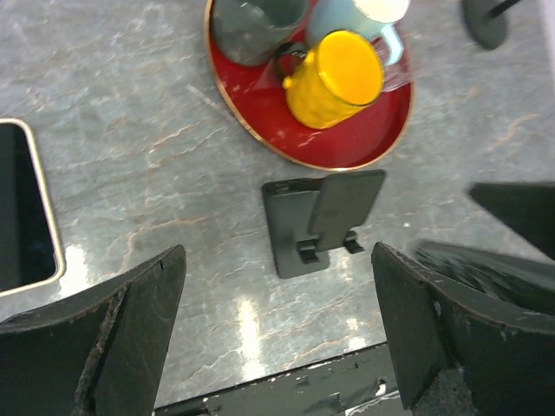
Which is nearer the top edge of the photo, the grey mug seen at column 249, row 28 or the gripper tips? The grey mug seen at column 249, row 28.
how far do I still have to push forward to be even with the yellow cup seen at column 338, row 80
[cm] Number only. 25.0
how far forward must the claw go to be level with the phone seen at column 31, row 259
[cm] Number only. 7.3
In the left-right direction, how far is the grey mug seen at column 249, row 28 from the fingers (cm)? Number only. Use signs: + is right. -3.1
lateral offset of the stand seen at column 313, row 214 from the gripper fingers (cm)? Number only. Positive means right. 2.9
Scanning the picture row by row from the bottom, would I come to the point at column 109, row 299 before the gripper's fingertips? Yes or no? Yes.
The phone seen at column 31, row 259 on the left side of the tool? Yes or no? Yes.
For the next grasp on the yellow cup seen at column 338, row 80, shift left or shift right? right
